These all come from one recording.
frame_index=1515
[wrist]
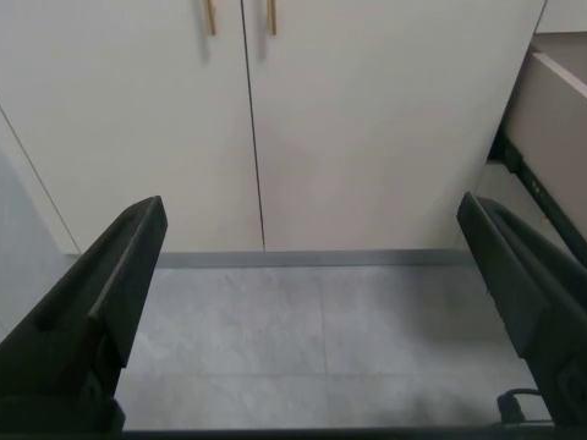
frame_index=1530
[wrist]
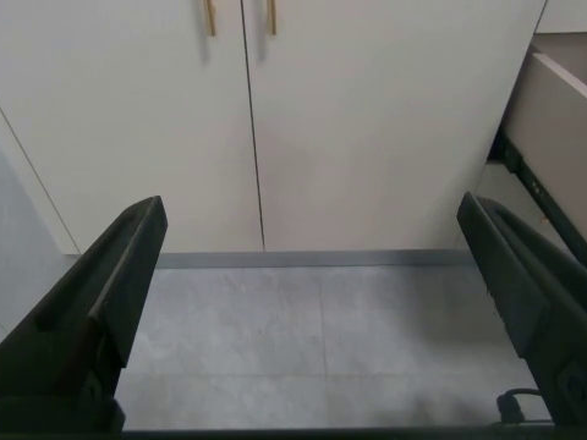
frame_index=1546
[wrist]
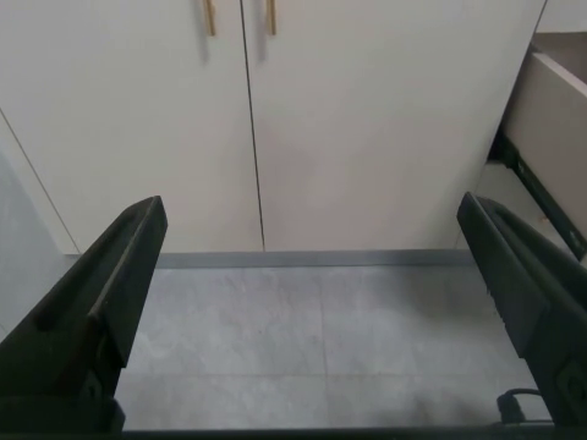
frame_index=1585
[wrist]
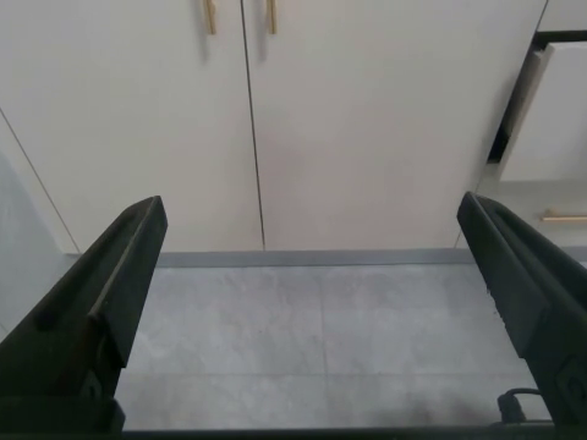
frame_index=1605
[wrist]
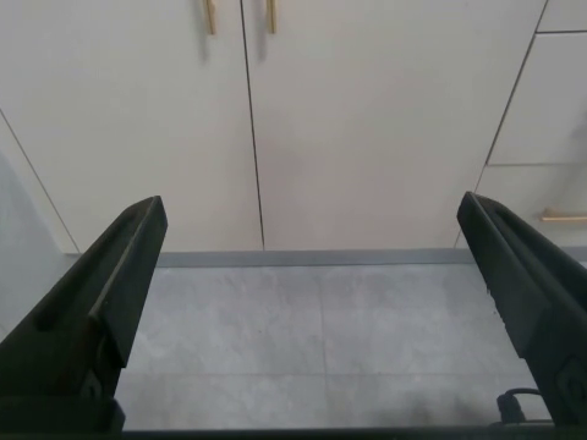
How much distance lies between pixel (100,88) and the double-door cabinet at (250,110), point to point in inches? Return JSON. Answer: {"value_in": 9.4}
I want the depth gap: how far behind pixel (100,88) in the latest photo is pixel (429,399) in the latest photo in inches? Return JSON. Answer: {"value_in": 6.0}
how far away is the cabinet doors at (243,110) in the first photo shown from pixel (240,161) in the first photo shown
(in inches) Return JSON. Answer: {"value_in": 4.1}
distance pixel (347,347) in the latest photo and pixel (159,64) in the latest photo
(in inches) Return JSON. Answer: {"value_in": 25.7}
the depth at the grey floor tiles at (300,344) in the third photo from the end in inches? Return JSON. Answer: {"value_in": 33.7}
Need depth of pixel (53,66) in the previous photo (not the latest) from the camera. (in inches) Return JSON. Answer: {"value_in": 23.3}
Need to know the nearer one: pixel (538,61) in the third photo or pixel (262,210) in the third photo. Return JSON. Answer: {"value": "pixel (538,61) in the third photo"}
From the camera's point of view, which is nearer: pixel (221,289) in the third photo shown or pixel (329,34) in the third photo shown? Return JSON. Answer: {"value": "pixel (329,34) in the third photo shown"}
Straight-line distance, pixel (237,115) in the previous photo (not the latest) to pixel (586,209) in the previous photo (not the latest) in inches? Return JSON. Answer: {"value_in": 29.9}
